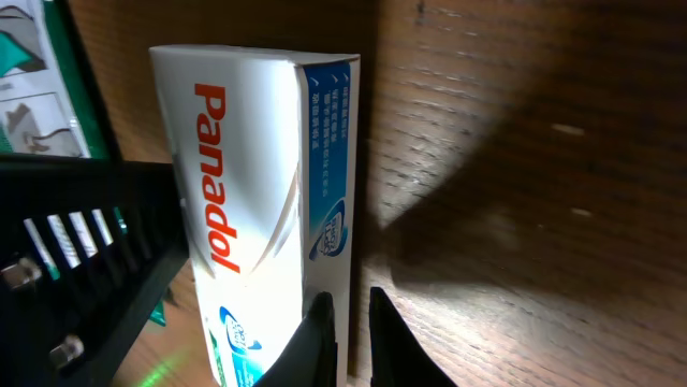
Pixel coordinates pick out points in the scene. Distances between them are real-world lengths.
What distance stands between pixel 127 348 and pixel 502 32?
0.378 ft

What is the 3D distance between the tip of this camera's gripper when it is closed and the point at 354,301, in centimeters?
2.0

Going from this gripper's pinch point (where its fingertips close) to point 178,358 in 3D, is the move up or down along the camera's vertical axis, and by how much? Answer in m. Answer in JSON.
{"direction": "down", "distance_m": 0.063}

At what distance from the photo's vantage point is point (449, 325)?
9.8 cm

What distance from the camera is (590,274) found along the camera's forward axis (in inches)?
2.94

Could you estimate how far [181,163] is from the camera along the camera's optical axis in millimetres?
94

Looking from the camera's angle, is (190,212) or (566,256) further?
(190,212)

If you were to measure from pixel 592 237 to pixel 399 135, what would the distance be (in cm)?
4.6

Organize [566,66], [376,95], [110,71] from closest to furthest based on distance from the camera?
1. [566,66]
2. [376,95]
3. [110,71]

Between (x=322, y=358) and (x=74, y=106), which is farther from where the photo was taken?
(x=74, y=106)

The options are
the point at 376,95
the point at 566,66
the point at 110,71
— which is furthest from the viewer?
the point at 110,71

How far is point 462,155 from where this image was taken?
0.08 m

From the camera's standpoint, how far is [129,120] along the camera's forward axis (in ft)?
0.46

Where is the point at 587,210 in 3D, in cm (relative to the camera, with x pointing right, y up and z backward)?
(5.1, -0.4, -7.1)

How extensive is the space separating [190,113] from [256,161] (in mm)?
23

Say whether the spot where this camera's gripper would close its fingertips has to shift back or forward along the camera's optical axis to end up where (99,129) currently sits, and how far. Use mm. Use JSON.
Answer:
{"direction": "forward", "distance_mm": 52}

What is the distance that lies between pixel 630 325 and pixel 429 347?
5.0cm

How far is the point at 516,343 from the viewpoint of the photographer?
0.294ft

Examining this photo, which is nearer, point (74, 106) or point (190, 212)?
point (190, 212)

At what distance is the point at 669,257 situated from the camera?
0.07 meters

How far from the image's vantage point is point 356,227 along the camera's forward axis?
4.03 inches

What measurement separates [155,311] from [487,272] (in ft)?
0.60

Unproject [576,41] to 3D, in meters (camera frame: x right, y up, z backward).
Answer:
(0.043, 0.027, -0.062)

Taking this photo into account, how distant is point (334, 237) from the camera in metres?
0.09

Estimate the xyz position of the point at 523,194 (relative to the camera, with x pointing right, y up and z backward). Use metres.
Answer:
(0.040, 0.000, -0.076)

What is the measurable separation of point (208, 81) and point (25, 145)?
0.460 ft

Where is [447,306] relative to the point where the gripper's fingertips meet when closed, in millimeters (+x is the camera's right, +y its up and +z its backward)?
(30, 3, -2)
